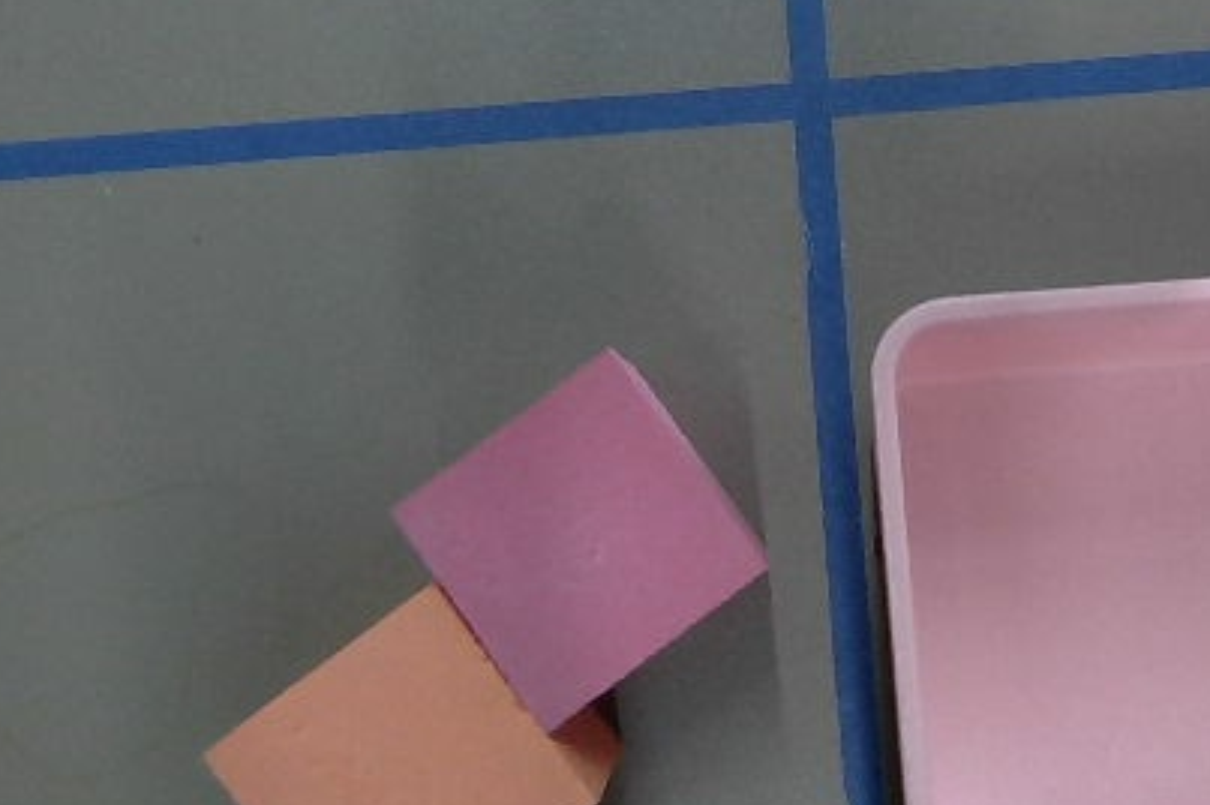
Check whether the width of the block near [583, 536] is under 1.2 in. (Y/N)
N
What's the distance from my viewpoint to the block near [583, 536]? Round it.
11 in
